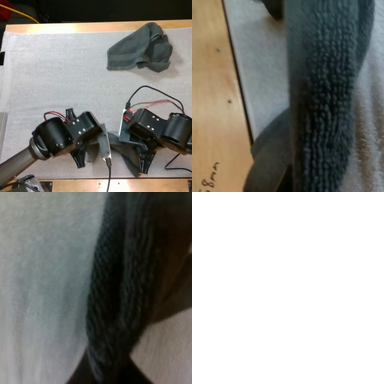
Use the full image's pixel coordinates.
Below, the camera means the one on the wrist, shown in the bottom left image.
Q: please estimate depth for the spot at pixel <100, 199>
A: It's roughly 30.7 centimetres from the lens.
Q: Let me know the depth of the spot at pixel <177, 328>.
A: 32.4 centimetres.
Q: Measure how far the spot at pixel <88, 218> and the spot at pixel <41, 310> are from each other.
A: That's roughly 15.8 centimetres.
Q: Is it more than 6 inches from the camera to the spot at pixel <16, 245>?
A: Yes.
